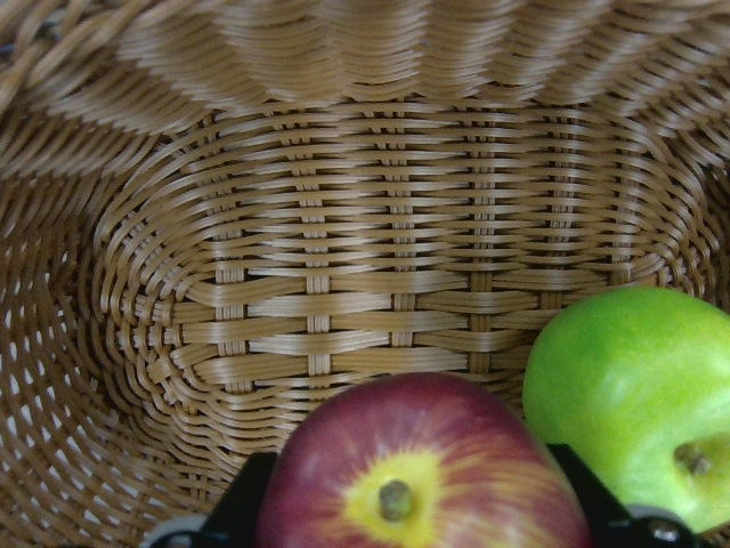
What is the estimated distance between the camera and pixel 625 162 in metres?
0.21

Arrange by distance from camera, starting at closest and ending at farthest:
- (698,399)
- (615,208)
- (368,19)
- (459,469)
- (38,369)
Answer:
(459,469)
(368,19)
(698,399)
(38,369)
(615,208)

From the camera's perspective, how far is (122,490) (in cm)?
20.8

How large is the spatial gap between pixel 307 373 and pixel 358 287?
4.3cm

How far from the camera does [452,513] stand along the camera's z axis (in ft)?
0.37

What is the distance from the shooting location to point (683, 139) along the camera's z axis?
0.684ft

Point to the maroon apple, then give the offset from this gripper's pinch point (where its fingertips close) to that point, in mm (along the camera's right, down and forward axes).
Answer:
[418,469], offset (-1, -14, -42)

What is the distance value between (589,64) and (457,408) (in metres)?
0.12

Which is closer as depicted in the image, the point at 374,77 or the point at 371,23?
the point at 371,23

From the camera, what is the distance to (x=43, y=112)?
13.9 cm

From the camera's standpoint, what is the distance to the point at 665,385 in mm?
167

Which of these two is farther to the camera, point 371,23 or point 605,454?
point 605,454

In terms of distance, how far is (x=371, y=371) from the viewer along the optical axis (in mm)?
220

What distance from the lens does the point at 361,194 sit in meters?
0.20

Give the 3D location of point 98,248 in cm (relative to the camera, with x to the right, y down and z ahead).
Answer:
(-10.0, -1.0, 19.6)

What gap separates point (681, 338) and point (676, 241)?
6.9 cm

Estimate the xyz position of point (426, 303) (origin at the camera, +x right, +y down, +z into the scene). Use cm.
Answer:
(2.4, 1.2, 21.6)

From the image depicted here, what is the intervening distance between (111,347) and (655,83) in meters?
0.22
